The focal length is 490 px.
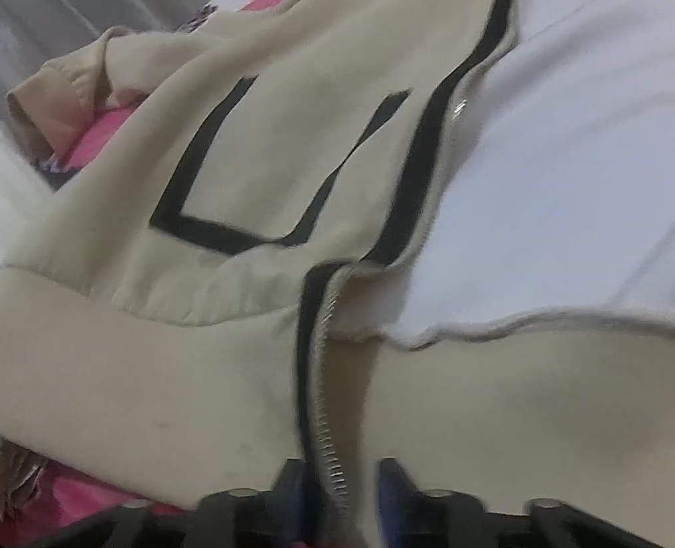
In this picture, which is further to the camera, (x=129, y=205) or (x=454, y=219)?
(x=129, y=205)

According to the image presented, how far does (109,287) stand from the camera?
0.245m

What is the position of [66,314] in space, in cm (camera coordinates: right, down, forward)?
(-14.3, 1.7, 23.3)

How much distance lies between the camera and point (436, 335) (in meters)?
0.177

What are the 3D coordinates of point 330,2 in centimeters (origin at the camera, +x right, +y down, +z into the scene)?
(-0.6, -22.6, 36.3)

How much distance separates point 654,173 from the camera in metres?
0.176

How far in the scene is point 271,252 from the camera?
0.745 feet

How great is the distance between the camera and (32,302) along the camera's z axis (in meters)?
0.235

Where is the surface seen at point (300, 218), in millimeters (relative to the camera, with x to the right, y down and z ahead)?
(-18, -27, 242)

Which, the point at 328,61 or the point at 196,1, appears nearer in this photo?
the point at 328,61

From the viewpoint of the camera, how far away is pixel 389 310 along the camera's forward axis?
0.192 m

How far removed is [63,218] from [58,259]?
0.96 inches

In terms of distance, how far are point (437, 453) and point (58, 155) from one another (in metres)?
0.498

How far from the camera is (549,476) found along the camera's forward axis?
0.137m

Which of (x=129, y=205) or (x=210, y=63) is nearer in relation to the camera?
(x=129, y=205)

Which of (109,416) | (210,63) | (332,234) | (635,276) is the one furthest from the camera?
(210,63)

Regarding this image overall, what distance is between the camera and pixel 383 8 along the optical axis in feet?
1.074

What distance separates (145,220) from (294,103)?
11.0 cm

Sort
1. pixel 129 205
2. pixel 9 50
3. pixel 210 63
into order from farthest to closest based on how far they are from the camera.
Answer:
1. pixel 9 50
2. pixel 210 63
3. pixel 129 205

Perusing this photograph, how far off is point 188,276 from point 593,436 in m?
0.195

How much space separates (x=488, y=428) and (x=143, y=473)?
0.414ft

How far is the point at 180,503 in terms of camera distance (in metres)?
0.154

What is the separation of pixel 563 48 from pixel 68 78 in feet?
1.591
